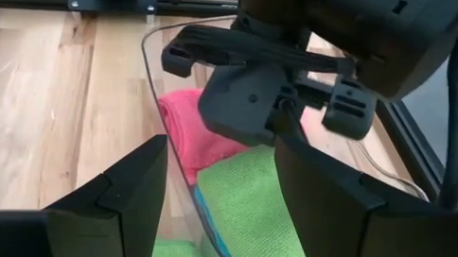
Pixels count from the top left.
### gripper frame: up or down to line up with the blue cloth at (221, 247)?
Move the gripper down.

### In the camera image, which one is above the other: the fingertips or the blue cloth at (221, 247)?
The fingertips appear above the blue cloth at (221, 247) in the camera image.

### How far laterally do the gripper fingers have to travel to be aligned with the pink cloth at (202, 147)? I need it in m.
From here, 0.005 m to the left.

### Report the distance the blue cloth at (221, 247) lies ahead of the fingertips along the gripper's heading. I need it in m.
Approx. 0.069 m.

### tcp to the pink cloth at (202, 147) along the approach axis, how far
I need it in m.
Looks like 0.165 m.

